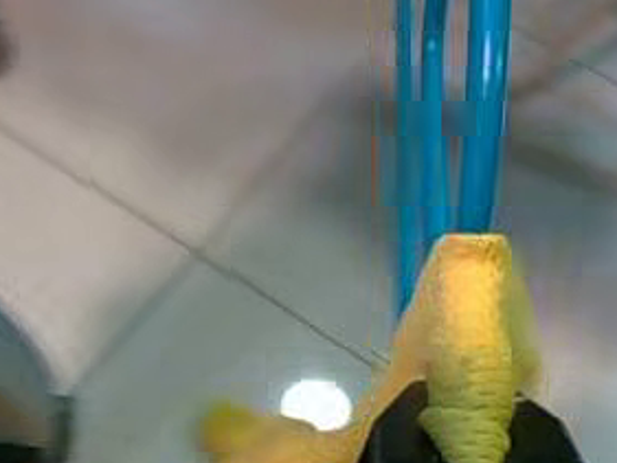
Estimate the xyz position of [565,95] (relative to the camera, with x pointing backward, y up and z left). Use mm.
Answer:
(-1082, 167, -316)

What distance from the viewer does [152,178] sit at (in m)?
1.009

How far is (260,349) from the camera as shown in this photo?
0.916 meters

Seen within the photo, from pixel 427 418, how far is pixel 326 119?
0.980 m

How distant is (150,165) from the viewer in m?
1.017

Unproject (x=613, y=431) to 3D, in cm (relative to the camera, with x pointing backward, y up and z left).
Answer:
(-86.9, -20.3, -31.1)

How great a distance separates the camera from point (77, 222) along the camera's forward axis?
975 mm

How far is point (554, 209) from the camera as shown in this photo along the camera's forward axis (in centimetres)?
99.9

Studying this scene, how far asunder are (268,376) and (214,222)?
0.188 meters

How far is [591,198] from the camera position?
39.71 inches

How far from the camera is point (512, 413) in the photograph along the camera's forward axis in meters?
0.087

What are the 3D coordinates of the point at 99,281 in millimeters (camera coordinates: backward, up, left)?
(-945, -54, 216)

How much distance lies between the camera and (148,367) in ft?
2.966

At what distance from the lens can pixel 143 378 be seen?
89.9 centimetres

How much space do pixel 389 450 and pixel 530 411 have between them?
0.016 meters
